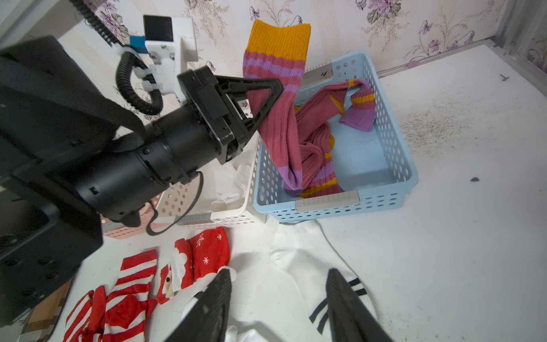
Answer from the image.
To place the white basket seen at [177, 197] at the white sock seen at [302, 254], the robot would have to move it horizontally to the right in the image.
Left/right direction to push the white basket seen at [177, 197] to the blue basket seen at [375, 168]: right.
Toward the white sock seen at [302, 254], the blue basket seen at [375, 168] must move in the image in this vertical direction: down.
The white basket seen at [177, 197] is the target; the vertical direction the white sock seen at [302, 254] needs to travel in the image is up.
